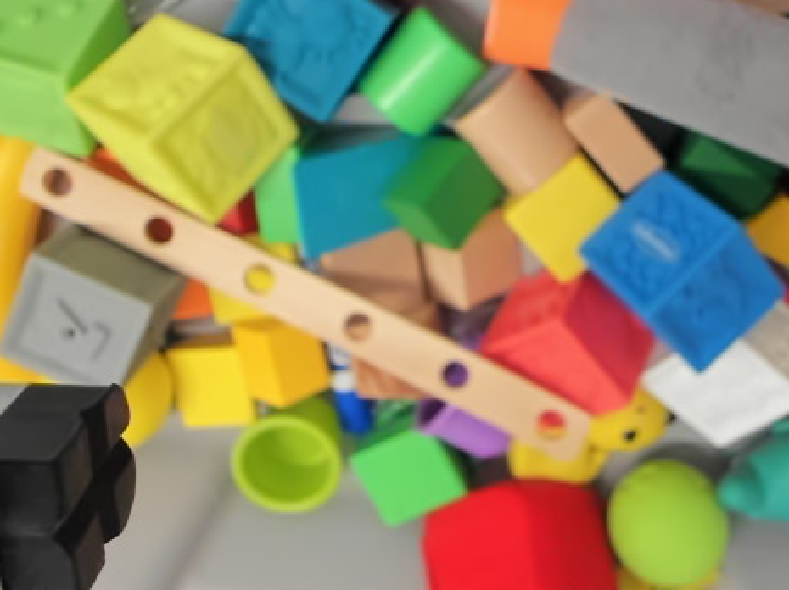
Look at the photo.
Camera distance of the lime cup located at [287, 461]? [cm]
46.6cm
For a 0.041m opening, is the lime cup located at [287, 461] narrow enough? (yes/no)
no
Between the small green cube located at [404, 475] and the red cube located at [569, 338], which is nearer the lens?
the red cube
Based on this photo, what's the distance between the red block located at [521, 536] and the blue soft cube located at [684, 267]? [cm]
16.8cm
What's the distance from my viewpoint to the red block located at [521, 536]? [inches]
16.3in
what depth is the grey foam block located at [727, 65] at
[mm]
336mm
